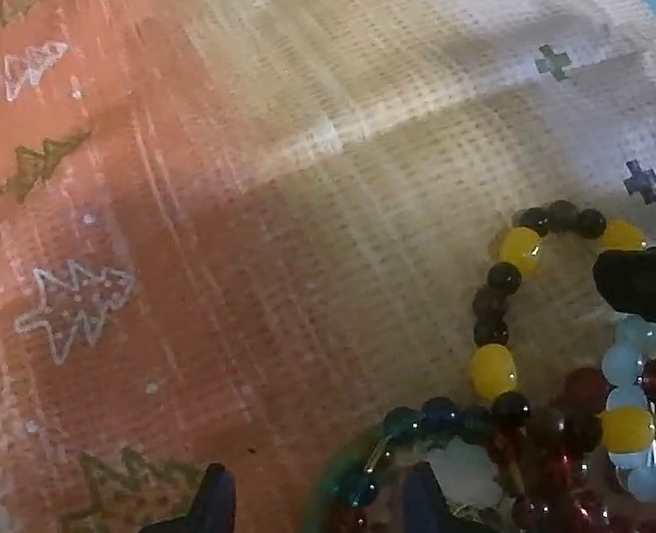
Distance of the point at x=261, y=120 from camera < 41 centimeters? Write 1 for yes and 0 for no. 1
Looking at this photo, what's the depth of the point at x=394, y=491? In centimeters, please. Maybe 13.2 centimeters.
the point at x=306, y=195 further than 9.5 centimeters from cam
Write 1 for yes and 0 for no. 1
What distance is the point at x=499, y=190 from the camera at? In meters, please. Approximately 0.167 meters.
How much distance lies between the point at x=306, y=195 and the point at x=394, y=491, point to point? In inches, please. Roughly 3.6 inches in a straight line.
